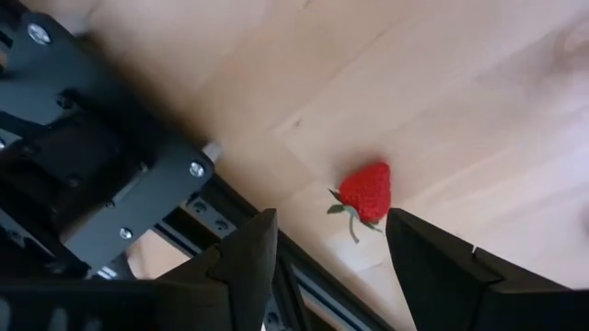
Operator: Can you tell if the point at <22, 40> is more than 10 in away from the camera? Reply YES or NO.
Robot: NO
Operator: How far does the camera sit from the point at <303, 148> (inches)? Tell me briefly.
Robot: The estimated depth of the point at <303, 148> from the camera is 7.0 in.
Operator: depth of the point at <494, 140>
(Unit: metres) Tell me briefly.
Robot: The point at <494, 140> appears at a camera distance of 0.161 m.
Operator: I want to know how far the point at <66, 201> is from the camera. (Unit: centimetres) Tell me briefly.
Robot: Along the camera's viewing axis, the point at <66, 201> is 14.3 cm out.
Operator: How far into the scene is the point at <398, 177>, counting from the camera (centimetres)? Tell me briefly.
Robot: The point at <398, 177> lies at roughly 18.1 cm from the camera.
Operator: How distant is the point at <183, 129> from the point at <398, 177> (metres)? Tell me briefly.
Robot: The straight-line distance between the point at <398, 177> and the point at <183, 129> is 0.134 m.
